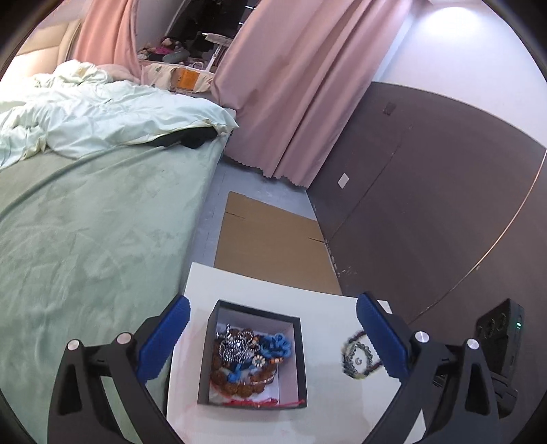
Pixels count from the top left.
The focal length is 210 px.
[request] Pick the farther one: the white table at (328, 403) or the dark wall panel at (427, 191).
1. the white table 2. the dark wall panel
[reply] 2
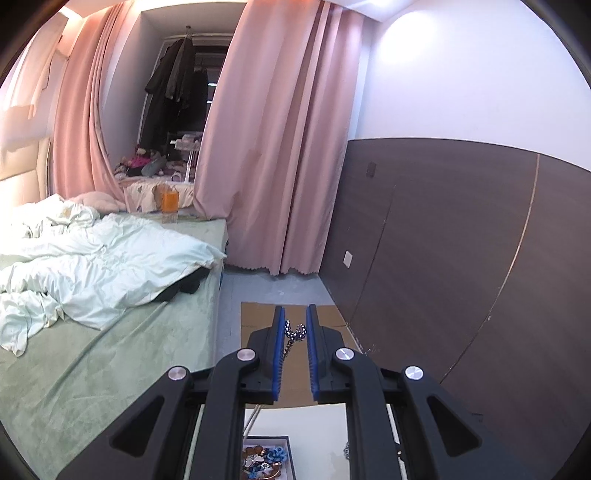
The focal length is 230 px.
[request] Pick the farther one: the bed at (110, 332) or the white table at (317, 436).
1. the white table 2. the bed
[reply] 2
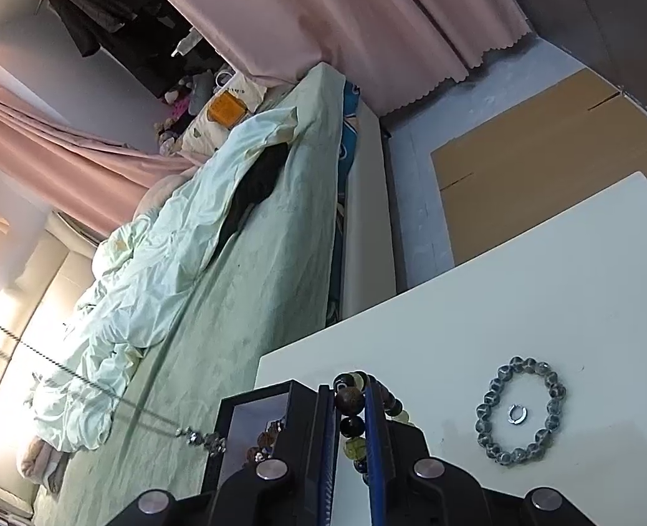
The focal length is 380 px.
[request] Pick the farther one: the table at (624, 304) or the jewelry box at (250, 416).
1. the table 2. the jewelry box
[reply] 2
